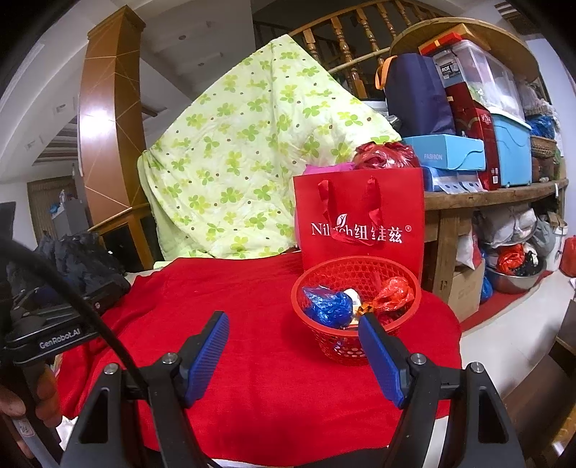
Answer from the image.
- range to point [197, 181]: 1.178 m
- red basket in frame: Yes
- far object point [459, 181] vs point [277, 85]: Point [277, 85]
